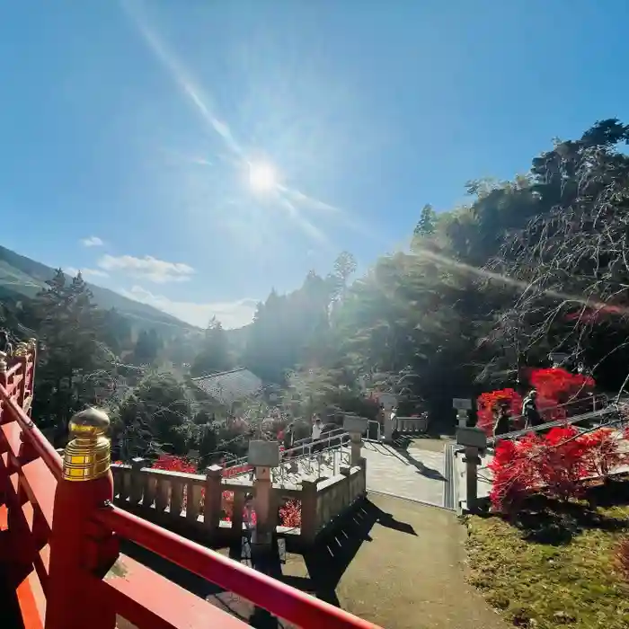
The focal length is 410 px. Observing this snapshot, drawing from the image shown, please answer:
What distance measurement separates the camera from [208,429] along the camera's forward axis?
19.0m

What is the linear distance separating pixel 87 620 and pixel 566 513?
7.96 meters

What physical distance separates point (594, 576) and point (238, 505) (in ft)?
15.8

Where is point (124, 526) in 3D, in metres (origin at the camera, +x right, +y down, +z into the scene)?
(-0.68, 0.75, 1.45)

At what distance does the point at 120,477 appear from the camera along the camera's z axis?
23.3 ft

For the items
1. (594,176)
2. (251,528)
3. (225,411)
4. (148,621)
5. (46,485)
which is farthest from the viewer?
(225,411)

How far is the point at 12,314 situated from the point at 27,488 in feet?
109

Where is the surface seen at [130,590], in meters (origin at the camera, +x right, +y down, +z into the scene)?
(-0.66, 0.99, 1.46)

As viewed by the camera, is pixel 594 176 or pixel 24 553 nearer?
pixel 24 553

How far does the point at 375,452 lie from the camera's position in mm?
14672

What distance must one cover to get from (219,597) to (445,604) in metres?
2.73

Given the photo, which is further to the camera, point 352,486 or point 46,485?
point 352,486

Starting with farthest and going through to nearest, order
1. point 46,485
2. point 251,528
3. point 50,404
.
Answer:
point 50,404, point 251,528, point 46,485

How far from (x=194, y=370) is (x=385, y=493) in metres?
31.1

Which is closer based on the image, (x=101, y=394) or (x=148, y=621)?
(x=148, y=621)

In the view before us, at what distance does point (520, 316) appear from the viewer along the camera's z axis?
539 cm

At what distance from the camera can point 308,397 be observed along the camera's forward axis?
22.3 m

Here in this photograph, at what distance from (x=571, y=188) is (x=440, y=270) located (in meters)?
10.9

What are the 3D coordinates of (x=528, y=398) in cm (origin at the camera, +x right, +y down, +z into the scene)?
(721, 283, 1370)

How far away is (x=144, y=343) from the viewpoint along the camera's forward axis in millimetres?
40500

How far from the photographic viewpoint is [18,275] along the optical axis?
57.5 metres

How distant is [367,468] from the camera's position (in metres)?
12.2

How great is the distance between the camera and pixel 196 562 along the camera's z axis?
1.19 meters
